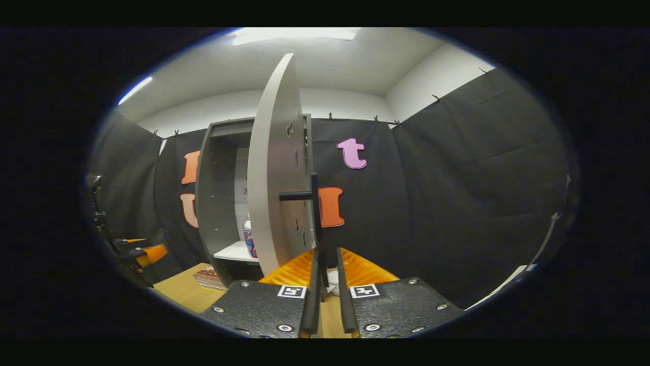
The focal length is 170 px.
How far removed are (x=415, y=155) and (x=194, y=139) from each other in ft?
4.775

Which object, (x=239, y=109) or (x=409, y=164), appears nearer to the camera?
(x=409, y=164)

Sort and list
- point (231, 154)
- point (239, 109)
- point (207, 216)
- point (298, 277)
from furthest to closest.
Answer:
point (239, 109) → point (231, 154) → point (207, 216) → point (298, 277)

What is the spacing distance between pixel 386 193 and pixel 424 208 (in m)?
0.281

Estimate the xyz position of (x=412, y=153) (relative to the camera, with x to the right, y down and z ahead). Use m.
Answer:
(0.603, -0.267, 0.982)

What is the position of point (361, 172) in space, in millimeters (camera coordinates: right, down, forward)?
(223, -103, 975)

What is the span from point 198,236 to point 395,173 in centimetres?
130.5

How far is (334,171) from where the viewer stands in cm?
93.4

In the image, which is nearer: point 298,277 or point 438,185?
point 298,277

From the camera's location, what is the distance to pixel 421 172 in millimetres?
920

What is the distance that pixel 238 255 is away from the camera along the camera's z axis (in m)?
0.400

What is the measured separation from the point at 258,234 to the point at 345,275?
6.7 cm

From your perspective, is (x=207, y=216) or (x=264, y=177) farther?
(x=207, y=216)

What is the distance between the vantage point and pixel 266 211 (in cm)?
10.7

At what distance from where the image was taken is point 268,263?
10.2cm

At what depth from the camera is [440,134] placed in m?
0.768

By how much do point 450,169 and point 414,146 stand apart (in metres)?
0.332

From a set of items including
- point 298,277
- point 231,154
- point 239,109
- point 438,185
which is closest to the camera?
point 298,277

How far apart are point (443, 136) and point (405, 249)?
0.880 metres

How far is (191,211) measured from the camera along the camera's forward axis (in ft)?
2.119

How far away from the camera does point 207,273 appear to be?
20.13 inches

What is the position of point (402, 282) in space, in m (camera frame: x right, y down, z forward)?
(0.040, 0.057, 0.063)

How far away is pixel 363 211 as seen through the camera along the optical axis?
0.925 metres
